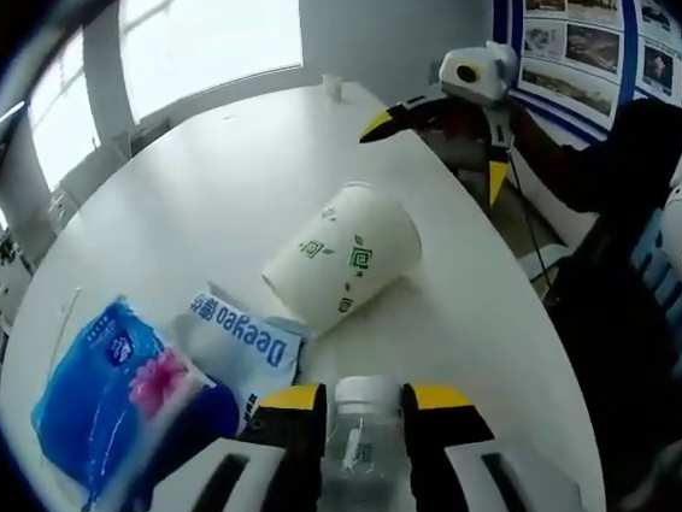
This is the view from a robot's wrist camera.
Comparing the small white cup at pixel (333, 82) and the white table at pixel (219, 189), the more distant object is the small white cup.
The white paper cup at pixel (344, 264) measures 5.9 cm across.
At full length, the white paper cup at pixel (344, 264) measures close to 8.7 cm.
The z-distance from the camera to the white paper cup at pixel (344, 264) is 13.4 cm.
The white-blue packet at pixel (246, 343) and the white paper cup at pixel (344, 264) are 7.6 cm apart.
